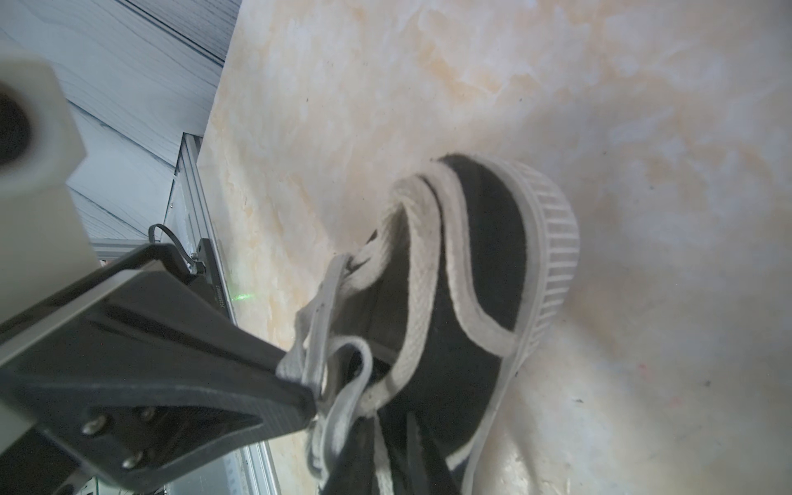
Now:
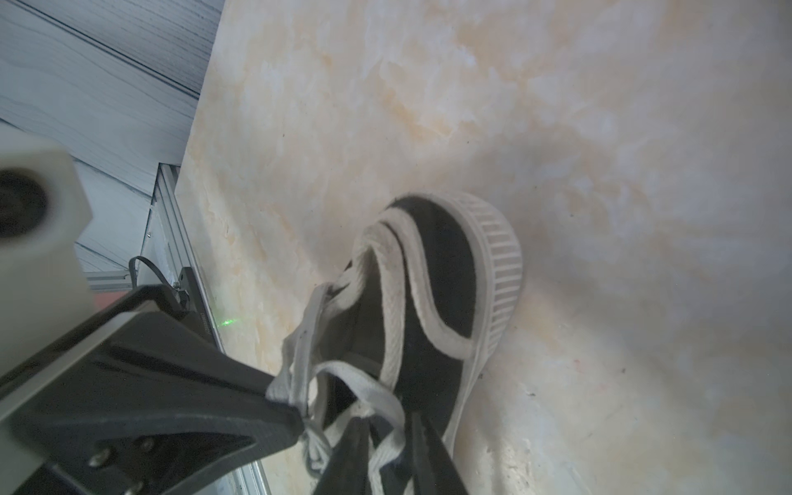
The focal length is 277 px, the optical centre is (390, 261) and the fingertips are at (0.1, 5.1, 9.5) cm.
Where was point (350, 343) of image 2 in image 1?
[366, 326]
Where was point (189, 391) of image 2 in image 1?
[193, 361]
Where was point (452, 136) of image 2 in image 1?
[501, 93]
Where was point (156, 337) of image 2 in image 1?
[159, 299]
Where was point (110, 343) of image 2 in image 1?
[108, 302]
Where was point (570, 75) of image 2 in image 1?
[663, 10]
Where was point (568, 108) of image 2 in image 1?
[659, 52]
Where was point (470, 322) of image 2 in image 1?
[514, 312]
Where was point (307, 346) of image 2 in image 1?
[325, 321]
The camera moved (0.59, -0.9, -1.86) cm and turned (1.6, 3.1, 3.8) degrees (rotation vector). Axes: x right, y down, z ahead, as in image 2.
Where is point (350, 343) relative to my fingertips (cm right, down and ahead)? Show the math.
In image 1: (366, 326)
Lens distortion: small, but non-square pixels can throw off triangulation
Depth by eye ≈ 11.6 cm
Right of the camera ≈ -1.7 cm
Down from the camera ≈ 3.1 cm
From the fingertips = (right, down, depth) − fingertips = (-1.7, 3.1, 11.6) − (0.1, 5.1, 9.5) = (-1.8, -2.0, 2.1) cm
Between the fingers? no
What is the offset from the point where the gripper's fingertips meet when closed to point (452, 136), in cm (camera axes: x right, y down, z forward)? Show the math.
In image 1: (501, 93)
Lens distortion: small
Corrected for the turn = (501, 93) rotated by (-1.6, -3.1, -3.8) degrees = (472, 100)
Shift in y = 100 − 136 = -36 px
Pixels from centre = 100 − 261 = -161 px
Depth = (focal length × move down − pixels from centre × move ahead) / shift = (277 × (-0.9) − (-161) × (-1.86)) / (-36) = (-249.3 − 299.46) / (-36) = -548.76 / (-36) = 15.2 cm
Right of the camera ≈ 3.4 cm
Down from the camera ≈ -6.4 cm
From the fingertips = (right, down, depth) − fingertips = (3.4, -6.4, 15.2) − (0.1, 5.1, 9.5) = (3.3, -11.5, 5.7) cm
Between the fingers? no
